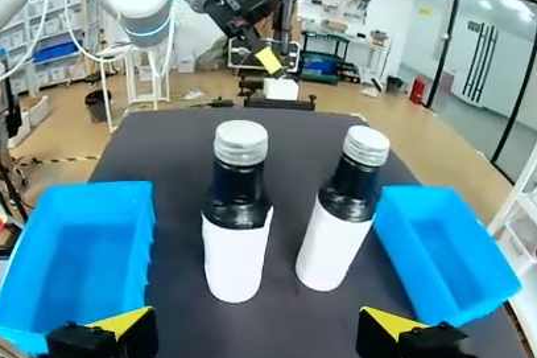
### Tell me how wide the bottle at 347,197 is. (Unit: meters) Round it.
0.06

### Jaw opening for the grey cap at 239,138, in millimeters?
38

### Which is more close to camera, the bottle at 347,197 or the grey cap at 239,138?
grey cap

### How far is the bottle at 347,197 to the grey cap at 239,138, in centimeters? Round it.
12

